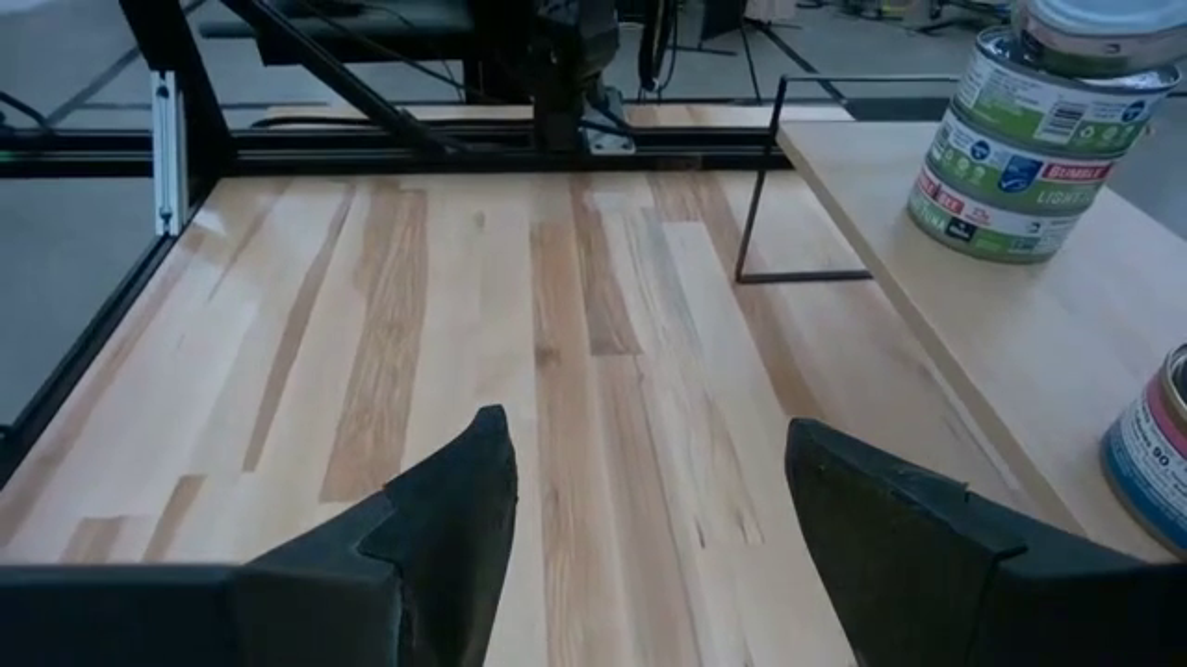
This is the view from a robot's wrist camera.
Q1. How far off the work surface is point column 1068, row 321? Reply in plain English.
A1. Its height is 147 mm.

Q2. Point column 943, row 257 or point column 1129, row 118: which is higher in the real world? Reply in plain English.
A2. It's point column 1129, row 118.

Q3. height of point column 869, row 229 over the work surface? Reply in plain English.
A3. It's 148 mm up.

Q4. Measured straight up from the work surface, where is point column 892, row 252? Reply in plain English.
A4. It's 148 mm up.

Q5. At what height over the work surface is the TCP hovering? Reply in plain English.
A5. I'd estimate 241 mm.

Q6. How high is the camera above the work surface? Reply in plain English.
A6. It's 329 mm up.

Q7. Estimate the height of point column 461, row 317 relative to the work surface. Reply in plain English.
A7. Its height is 0 mm.

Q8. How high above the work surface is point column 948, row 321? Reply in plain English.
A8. It's 147 mm up.

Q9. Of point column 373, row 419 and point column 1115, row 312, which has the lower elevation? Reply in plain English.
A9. Point column 373, row 419 is lower.

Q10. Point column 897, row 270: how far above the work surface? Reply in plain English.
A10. Its height is 147 mm.

